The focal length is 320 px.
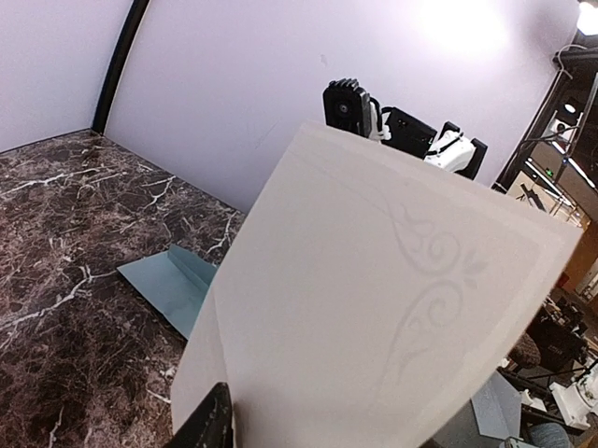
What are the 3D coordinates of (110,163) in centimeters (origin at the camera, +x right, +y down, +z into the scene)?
(-40.3, -13.7, 63.1)

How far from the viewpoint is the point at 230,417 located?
8.7 cm

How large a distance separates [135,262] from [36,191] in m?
0.241

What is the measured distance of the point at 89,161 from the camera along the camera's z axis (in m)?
0.596

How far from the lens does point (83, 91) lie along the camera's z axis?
65.2cm

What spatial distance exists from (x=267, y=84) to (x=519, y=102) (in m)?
0.598

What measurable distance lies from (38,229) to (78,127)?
0.465 m

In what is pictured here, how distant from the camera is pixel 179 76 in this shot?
70.9 cm

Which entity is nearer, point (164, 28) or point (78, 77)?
point (78, 77)

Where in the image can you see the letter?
[374, 281]

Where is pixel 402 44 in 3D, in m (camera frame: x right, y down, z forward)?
(0.243, -0.396, 0.597)

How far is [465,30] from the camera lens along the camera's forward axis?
21.68 inches

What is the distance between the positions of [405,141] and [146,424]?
1.309 feet

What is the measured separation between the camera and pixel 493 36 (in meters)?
0.539

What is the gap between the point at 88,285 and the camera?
1.189ft

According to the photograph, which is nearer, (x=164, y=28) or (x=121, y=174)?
(x=121, y=174)

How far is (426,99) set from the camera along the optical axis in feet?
2.078

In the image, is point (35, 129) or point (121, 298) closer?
point (121, 298)
